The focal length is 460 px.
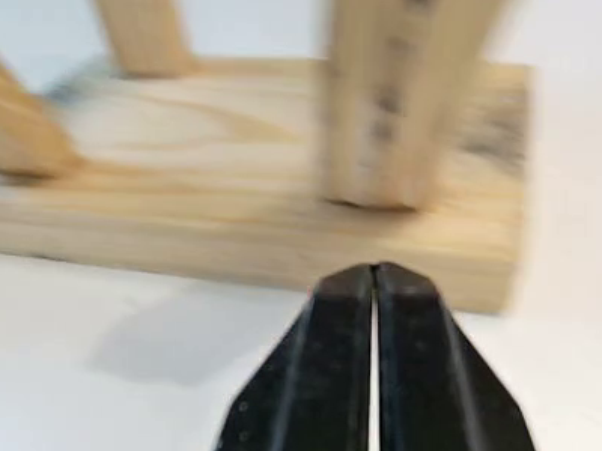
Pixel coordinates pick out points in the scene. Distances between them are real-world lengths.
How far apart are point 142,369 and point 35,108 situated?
105 millimetres

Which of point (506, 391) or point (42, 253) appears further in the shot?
point (42, 253)

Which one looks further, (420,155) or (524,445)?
(420,155)

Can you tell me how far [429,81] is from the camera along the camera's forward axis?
109 millimetres

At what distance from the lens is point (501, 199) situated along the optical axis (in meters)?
0.14

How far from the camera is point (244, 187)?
17.2cm

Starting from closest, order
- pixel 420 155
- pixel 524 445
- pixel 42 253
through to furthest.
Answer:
pixel 524 445, pixel 420 155, pixel 42 253

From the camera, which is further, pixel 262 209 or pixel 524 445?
pixel 262 209

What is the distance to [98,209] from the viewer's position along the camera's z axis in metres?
0.17

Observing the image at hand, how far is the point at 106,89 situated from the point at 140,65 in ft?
0.07

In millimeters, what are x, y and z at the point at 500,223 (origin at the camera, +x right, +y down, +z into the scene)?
(63, -1, 137)

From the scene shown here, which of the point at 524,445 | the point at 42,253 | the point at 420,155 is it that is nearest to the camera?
the point at 524,445

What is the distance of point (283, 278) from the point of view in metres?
0.16

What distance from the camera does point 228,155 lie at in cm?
18.9

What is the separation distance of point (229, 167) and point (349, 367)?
0.13m

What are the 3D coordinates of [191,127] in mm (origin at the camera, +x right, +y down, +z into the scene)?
(-47, -42, 211)

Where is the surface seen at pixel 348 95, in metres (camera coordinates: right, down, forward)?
(0.012, -0.033, 0.118)

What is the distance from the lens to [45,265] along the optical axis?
0.640 ft

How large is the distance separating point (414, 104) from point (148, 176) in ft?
0.37

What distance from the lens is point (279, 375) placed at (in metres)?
0.07

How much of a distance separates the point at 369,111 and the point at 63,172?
0.13 m

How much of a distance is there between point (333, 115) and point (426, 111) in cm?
2.5

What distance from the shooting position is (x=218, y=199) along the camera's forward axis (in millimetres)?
169
